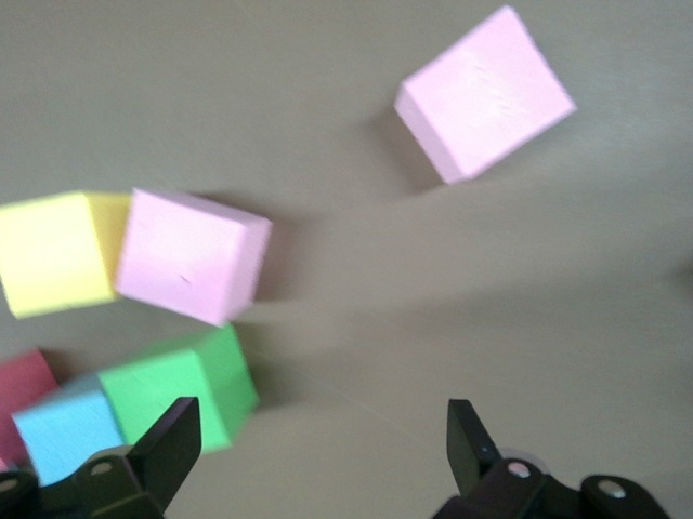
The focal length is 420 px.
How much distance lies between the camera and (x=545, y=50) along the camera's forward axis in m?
0.260

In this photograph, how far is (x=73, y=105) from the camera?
0.280 meters

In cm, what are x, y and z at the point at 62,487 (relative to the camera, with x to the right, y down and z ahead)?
(-7.1, 5.5, 10.3)

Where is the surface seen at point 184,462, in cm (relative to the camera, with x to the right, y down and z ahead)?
(-5.4, 6.5, 13.7)

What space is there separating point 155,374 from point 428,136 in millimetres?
208

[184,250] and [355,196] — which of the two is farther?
[355,196]

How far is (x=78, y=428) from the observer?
0.810 feet

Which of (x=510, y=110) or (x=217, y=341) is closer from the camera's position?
(x=510, y=110)

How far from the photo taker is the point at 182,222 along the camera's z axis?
227 mm

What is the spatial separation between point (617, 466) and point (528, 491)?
0.268 meters

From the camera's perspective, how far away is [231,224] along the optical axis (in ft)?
0.743

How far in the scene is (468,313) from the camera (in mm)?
287

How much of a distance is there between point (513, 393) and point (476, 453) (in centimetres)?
19.8

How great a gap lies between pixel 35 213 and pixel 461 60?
9.56 inches

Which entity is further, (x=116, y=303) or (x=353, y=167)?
(x=116, y=303)

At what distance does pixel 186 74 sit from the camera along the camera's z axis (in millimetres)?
273

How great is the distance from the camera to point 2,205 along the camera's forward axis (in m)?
0.292
